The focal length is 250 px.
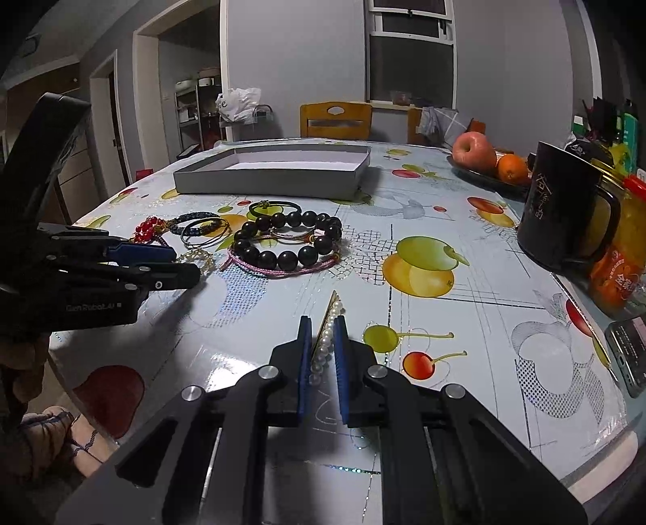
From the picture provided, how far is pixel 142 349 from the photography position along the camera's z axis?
0.118 m

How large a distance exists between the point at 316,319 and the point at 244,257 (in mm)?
78

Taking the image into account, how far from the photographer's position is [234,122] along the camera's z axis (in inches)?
47.87

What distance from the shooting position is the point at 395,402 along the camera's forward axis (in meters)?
0.060

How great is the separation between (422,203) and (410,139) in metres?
1.069

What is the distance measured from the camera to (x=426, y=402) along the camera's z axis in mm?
64

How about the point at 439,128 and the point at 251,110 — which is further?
the point at 251,110

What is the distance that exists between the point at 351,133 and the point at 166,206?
1155mm

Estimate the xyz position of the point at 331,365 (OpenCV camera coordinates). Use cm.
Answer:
(0.6, 5.0, 11.7)

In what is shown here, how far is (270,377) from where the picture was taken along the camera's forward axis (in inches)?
2.85

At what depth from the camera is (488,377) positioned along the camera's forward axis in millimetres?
100

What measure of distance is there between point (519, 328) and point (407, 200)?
21.7cm

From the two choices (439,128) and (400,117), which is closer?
(439,128)

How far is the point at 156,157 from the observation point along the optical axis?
79.30 inches

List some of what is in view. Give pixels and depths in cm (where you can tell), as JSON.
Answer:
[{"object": "phone", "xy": [630, 351]}, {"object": "black mug", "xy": [565, 218]}, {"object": "pearl hair clip", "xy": [328, 337]}, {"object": "orange jar", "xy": [622, 250]}, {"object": "fruit plate", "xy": [485, 170], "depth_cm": 35.9}]

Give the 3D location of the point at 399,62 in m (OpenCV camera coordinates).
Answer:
(0.473, -1.199, 1.054)

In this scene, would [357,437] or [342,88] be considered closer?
[357,437]

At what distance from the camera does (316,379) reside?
11.0 centimetres
